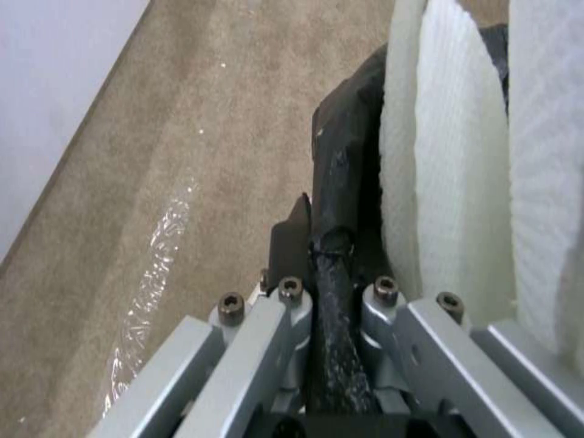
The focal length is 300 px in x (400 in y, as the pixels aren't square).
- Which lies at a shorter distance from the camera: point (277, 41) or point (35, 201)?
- point (35, 201)
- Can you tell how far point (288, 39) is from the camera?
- roughly 29.7 inches
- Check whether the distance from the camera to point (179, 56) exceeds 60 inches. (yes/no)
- no
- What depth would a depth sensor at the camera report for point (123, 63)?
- roughly 25.3 inches
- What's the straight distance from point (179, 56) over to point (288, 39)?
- roughly 10.5 inches
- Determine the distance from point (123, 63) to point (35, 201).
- roughly 11.3 inches
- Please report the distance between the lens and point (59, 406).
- roughly 16.1 inches
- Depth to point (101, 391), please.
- roughly 16.7 inches
